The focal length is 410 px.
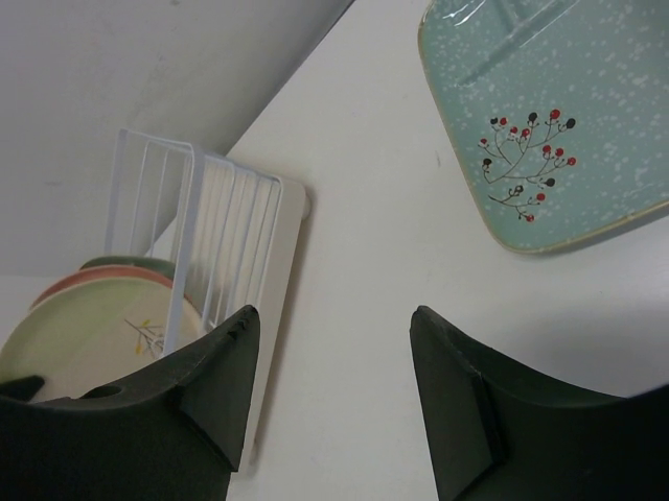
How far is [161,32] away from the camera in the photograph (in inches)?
18.17

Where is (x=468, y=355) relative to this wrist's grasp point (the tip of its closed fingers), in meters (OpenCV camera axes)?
(0.032, 0.001, -0.053)

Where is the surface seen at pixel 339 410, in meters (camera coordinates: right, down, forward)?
(0.000, 0.153, 0.398)

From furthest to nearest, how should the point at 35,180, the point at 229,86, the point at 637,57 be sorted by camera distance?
the point at 35,180
the point at 229,86
the point at 637,57

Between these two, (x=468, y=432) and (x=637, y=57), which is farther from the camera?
(x=637, y=57)

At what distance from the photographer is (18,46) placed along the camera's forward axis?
1.446 ft

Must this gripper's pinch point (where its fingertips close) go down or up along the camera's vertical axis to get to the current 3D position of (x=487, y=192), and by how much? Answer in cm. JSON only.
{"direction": "up", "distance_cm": 6.3}

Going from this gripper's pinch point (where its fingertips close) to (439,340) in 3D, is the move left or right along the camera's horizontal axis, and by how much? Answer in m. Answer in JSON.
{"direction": "right", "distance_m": 0.028}

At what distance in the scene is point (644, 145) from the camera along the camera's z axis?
21.7cm

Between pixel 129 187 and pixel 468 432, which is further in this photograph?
pixel 129 187

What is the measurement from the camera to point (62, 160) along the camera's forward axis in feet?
1.993

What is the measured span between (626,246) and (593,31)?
0.418 ft

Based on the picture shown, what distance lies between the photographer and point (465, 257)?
0.305 meters

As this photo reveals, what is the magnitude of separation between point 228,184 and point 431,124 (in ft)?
1.118

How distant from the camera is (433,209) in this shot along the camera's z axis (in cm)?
32.9

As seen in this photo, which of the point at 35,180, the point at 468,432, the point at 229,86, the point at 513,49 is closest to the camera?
the point at 468,432

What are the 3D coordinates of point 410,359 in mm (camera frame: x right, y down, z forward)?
(58, 87, 338)

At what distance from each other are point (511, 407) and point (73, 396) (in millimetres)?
541

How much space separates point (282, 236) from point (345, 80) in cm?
17.3

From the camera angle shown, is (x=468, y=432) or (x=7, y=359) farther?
(x=7, y=359)

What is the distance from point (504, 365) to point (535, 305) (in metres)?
0.197

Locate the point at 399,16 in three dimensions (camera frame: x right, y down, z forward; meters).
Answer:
(0.055, -0.216, 0.370)

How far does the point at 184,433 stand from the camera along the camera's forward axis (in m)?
0.077

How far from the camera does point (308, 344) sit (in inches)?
17.36

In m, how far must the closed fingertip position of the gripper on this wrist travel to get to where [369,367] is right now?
0.238

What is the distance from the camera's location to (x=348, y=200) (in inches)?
16.02

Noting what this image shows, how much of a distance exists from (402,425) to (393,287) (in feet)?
0.375
